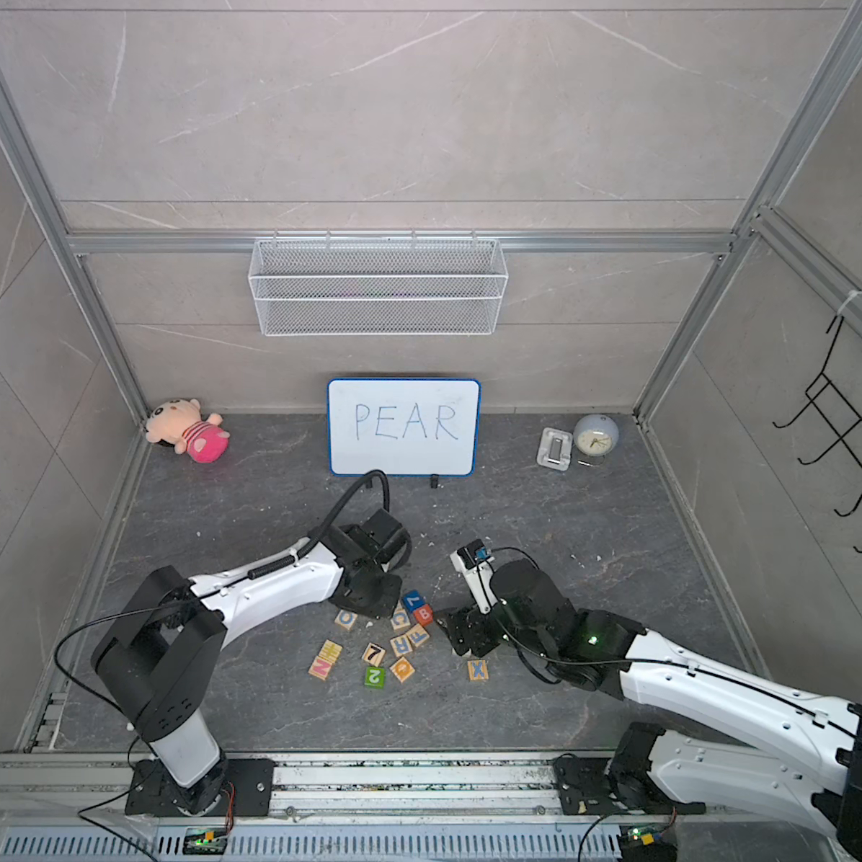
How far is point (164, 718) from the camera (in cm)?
45.8
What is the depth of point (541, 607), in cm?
59.4
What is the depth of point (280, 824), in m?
0.728
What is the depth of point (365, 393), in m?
1.017
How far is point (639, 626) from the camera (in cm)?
57.1
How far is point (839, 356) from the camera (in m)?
0.761
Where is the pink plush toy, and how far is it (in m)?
(181, 422), 1.121 m
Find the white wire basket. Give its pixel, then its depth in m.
(455, 290), 0.904 m
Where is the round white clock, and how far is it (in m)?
(596, 434), 1.095 m
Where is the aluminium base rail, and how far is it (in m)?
(40, 806), 0.739 m
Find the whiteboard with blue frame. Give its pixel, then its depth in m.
(411, 426), 1.048 m
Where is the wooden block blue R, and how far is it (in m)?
(401, 646), 0.873 m
